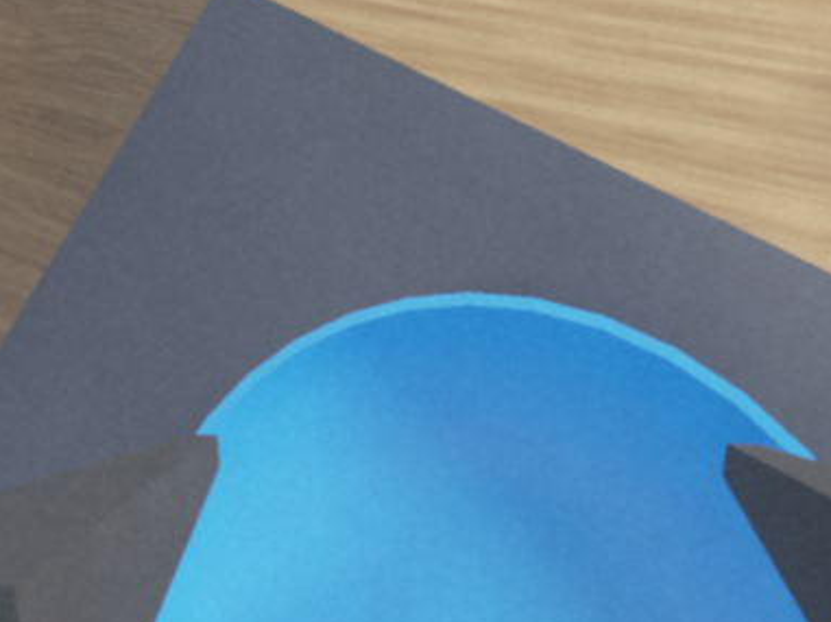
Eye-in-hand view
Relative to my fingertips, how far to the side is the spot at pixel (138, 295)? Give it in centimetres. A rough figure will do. Maybe 12 cm to the left.
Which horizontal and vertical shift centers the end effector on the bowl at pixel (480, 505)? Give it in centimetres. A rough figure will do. Move 1 cm to the right and 5 cm down to align with the bowl.
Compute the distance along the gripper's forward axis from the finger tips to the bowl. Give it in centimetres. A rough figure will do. 5 cm in the pointing direction.
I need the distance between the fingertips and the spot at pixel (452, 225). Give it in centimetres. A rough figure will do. That's about 10 cm.
